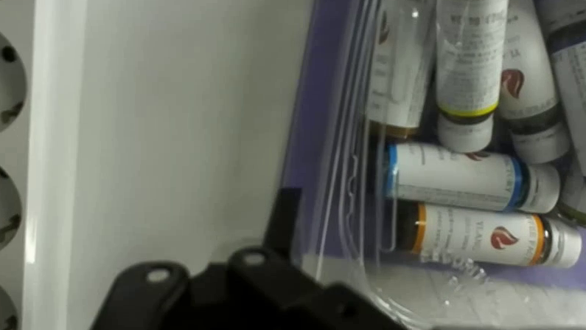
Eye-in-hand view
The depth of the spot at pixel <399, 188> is 20.8cm.
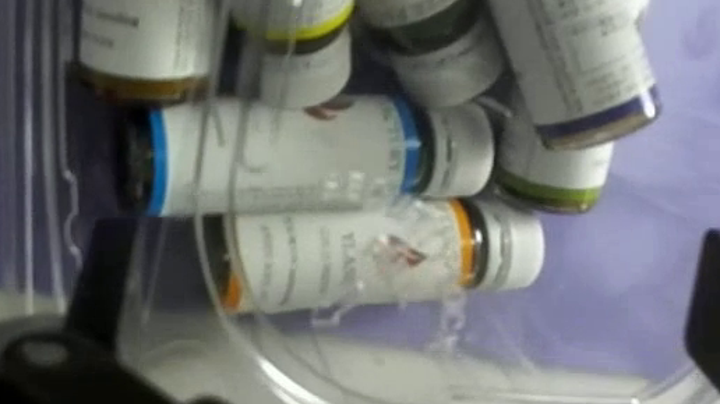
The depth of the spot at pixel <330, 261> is 21.3cm.
